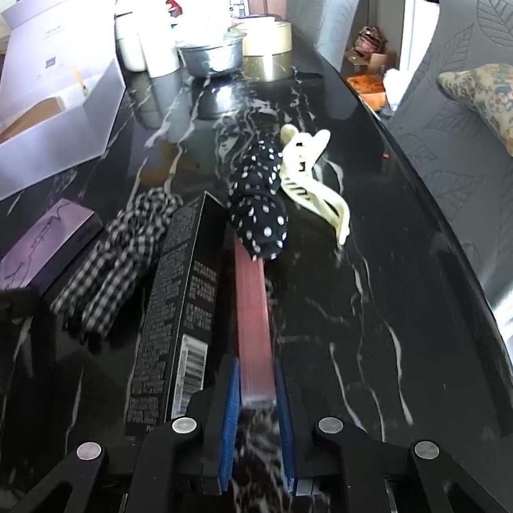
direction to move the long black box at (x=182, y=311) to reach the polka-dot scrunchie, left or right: right
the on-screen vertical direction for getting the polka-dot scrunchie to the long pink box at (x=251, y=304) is down
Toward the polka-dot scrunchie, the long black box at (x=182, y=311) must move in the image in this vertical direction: up.
